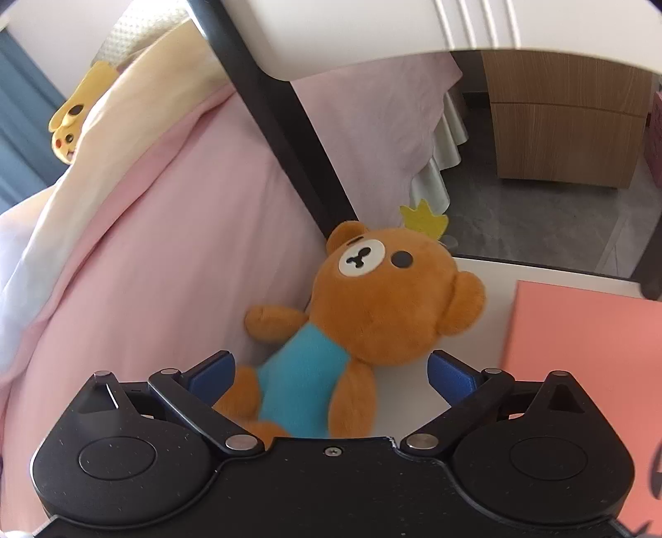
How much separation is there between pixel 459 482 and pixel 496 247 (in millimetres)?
706

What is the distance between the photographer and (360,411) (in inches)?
6.10

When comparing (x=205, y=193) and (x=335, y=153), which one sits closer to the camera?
(x=205, y=193)

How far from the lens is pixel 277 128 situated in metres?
0.201

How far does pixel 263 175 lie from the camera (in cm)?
22.3

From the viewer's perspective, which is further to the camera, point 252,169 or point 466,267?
point 466,267

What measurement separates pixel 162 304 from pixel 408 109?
0.404 metres

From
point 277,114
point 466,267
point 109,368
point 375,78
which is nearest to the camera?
point 109,368

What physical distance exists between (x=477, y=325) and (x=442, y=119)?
444mm

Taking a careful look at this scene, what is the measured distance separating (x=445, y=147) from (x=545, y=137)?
0.254 metres

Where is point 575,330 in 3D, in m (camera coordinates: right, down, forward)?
(0.157, 0.034, 0.154)

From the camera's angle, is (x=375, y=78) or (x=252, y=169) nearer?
(x=252, y=169)

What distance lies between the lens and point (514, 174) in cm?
64.5

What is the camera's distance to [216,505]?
0.038m

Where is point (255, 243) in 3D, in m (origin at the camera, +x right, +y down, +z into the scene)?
(-0.060, -0.025, 0.224)

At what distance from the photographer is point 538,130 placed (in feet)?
1.663

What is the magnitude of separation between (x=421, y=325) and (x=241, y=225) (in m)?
0.140

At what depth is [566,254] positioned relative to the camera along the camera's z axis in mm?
555

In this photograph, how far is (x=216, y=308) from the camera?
0.201m

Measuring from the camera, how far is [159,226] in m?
0.189

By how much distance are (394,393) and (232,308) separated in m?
0.135

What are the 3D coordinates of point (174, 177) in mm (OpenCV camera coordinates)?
(-122, -76, 203)

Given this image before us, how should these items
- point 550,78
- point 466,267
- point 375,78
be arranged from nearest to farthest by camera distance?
point 466,267 → point 375,78 → point 550,78
